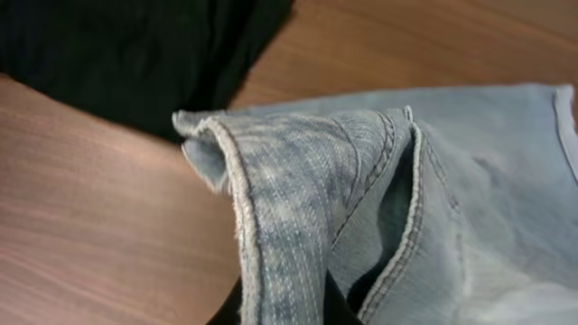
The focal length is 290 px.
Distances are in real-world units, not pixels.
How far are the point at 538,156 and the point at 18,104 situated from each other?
639 mm

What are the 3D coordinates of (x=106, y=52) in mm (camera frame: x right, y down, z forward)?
(-190, -114, 300)

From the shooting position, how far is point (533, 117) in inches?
15.67

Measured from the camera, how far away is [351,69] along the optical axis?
1.269 ft

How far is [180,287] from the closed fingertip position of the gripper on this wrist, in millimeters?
255

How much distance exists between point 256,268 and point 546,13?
58.7 centimetres

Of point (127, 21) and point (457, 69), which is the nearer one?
point (127, 21)

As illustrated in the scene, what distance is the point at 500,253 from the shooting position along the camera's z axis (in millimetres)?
347

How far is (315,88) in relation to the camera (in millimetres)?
374

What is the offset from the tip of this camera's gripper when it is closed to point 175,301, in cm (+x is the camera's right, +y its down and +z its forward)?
(-11.6, 10.9, 20.4)

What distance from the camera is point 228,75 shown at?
35.0 centimetres

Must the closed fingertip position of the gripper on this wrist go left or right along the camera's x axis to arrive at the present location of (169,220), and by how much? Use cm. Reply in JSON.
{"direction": "left", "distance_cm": 12.9}

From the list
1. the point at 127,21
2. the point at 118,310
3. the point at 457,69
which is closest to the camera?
the point at 118,310

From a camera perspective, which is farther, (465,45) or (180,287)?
(465,45)

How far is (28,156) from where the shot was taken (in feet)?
1.026

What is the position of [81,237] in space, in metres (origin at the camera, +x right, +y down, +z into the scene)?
(-0.216, 0.078, 0.302)

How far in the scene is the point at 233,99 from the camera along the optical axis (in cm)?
35.6

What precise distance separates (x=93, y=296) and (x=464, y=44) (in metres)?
0.559

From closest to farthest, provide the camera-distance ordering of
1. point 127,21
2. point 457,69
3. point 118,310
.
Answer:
1. point 118,310
2. point 127,21
3. point 457,69

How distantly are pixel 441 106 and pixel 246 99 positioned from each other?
0.256 metres

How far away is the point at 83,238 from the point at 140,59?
0.197 metres

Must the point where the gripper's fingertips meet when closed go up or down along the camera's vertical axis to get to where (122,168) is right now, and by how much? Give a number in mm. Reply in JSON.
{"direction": "up", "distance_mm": 28}

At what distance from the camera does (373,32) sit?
40.4 centimetres

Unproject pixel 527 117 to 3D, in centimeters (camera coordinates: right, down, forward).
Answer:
(32.6, -6.2, 39.7)

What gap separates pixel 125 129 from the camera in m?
0.332

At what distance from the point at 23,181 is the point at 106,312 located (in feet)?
0.540

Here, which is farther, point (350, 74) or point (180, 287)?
point (350, 74)
